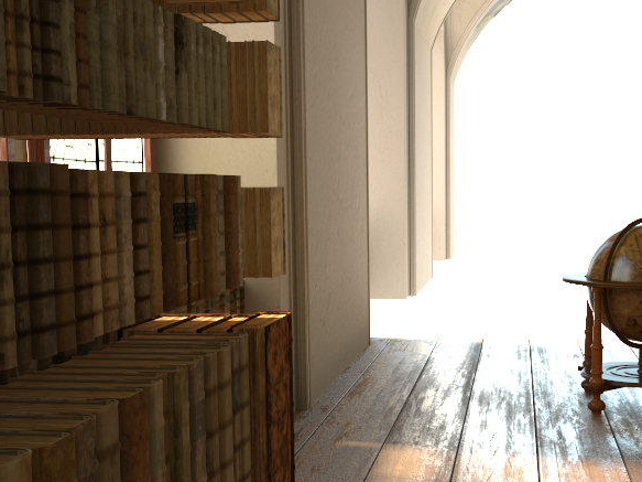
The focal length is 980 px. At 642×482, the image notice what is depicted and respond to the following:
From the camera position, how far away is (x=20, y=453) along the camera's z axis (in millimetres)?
1553

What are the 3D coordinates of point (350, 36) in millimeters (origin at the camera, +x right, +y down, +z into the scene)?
(291, -1947, 9453)

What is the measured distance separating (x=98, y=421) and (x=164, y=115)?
2.55ft

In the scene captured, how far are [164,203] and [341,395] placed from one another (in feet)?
19.7

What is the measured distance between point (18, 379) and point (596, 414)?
5.65 meters

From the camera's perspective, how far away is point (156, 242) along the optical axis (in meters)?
2.06

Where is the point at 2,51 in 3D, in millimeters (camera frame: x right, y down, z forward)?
(-497, -296, 1607)

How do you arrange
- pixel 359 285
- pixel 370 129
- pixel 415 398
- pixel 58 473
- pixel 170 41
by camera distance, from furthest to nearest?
pixel 370 129, pixel 359 285, pixel 415 398, pixel 170 41, pixel 58 473

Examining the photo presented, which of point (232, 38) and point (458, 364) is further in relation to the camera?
point (458, 364)

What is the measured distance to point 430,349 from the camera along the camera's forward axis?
10116 millimetres

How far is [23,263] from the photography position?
1.52m

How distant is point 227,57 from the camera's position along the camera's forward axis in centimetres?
287

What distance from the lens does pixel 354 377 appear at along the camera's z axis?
867 cm

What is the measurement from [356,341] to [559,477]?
14.2 ft

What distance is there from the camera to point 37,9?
1.74 meters

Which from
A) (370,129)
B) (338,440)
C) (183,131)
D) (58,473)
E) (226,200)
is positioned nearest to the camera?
(58,473)

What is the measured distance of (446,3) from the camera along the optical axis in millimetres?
17467

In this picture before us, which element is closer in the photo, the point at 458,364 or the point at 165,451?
the point at 165,451

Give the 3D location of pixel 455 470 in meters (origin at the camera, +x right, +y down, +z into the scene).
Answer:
(0.80, 1.36, 5.72)

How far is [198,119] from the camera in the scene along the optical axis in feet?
8.15

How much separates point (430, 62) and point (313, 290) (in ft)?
35.7

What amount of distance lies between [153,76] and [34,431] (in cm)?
88

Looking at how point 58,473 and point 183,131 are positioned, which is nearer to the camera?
point 58,473
